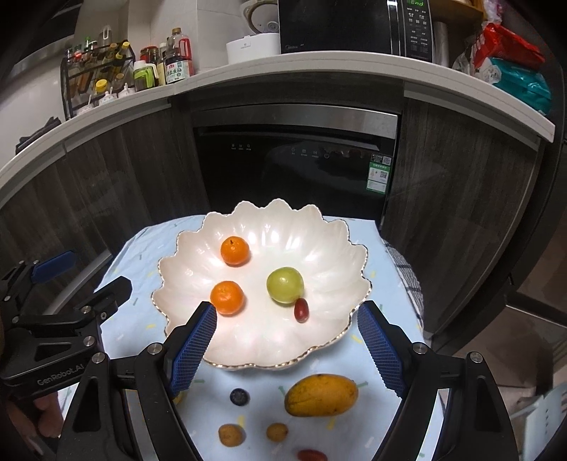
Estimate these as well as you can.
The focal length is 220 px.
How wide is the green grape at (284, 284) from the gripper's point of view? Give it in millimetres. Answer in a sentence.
The green grape at (284, 284) is approximately 48mm in width.
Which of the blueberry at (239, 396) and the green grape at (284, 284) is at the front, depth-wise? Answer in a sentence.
Looking at the blueberry at (239, 396) and the green grape at (284, 284), the camera sits closer to the blueberry.
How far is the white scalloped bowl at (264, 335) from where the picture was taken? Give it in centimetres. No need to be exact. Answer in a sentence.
The estimated depth of the white scalloped bowl at (264, 335) from the camera is 26cm.
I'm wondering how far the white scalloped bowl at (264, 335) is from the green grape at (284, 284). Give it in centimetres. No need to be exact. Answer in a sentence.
The distance from the green grape at (284, 284) to the white scalloped bowl at (264, 335) is 7cm.
